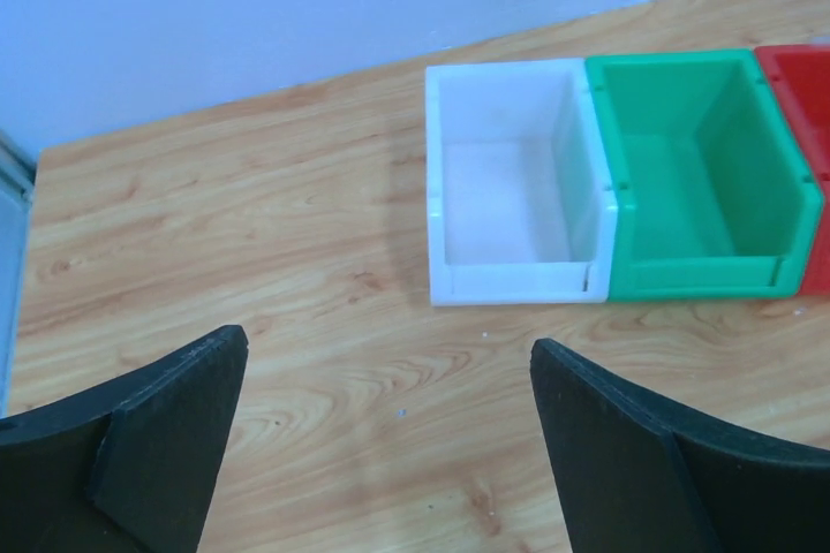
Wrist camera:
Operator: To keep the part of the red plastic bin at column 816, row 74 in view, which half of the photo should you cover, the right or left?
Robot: left
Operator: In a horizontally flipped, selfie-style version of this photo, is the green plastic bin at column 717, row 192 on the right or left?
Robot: left
